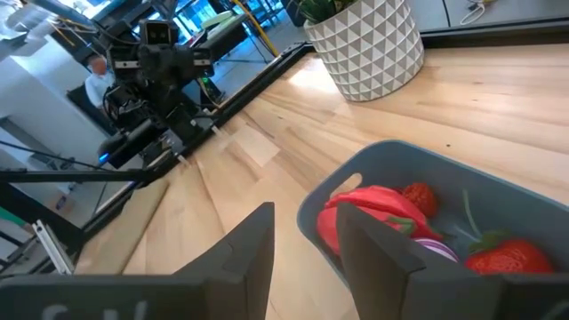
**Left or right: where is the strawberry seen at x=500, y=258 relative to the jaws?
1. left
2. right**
2

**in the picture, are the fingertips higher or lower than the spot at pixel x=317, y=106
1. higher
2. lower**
2

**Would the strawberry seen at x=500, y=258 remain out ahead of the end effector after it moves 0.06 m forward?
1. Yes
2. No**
2

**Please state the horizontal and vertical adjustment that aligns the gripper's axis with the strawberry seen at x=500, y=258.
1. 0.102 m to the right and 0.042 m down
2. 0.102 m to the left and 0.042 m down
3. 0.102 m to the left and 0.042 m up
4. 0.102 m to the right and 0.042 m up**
1

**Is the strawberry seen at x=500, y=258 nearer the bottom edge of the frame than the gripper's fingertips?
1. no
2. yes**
2

